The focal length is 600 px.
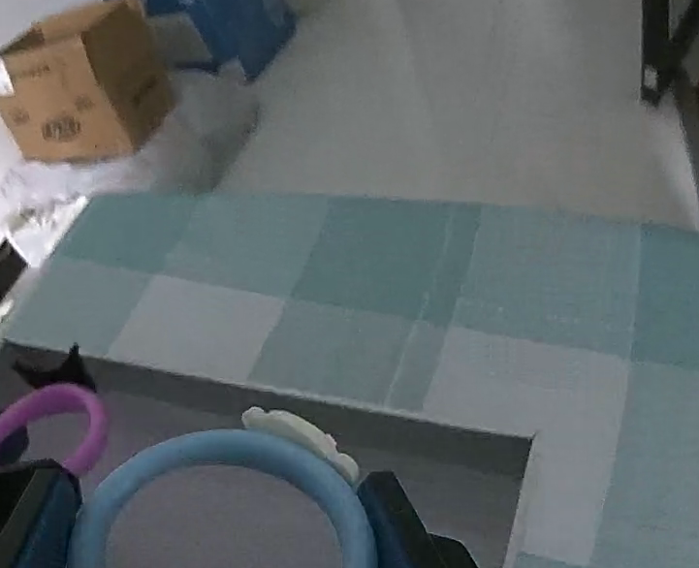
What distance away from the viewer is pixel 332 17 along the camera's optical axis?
130.7cm

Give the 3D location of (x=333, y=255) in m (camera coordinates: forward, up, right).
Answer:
(0.261, 0.012, -0.007)

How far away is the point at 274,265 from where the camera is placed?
265 mm

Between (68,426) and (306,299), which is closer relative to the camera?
(68,426)

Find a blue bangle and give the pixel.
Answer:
[222, 552]

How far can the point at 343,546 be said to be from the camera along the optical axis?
0.327 feet

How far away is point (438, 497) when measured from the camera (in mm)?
158

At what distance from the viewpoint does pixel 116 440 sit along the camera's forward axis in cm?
20.2

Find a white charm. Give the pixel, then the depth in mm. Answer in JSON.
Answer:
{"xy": [293, 431], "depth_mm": 120}

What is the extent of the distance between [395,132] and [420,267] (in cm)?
77.9

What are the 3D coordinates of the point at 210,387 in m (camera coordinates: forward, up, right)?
(0.161, -0.029, -0.038)

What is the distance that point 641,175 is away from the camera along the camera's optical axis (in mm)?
796

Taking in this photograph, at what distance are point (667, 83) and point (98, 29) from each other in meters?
0.908

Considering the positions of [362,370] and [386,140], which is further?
[386,140]

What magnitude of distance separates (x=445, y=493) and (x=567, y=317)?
0.297ft

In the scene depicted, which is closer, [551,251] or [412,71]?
[551,251]

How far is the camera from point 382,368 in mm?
220

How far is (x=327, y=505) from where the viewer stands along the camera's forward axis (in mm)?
106

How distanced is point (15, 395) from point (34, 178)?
87.1cm
